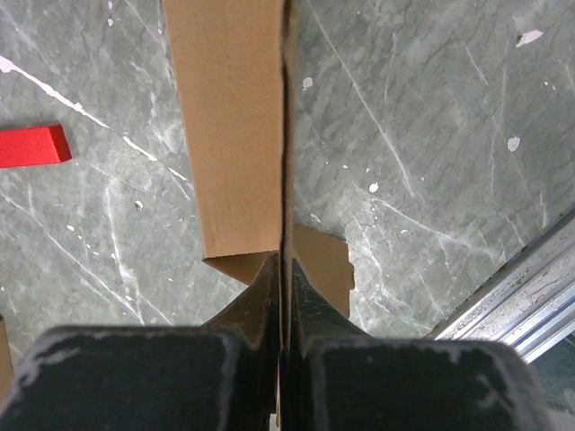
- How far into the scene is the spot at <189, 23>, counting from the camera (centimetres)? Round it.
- Close to 14 centimetres.
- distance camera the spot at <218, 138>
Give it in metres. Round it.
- Depth: 0.17 metres.
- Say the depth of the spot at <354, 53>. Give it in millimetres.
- Close to 244 millimetres.
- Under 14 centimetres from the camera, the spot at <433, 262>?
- Nope
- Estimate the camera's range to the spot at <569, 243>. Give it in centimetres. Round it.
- Somewhere near 29 centimetres.
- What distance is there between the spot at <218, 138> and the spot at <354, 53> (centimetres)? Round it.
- About 13 centimetres, straight-line.
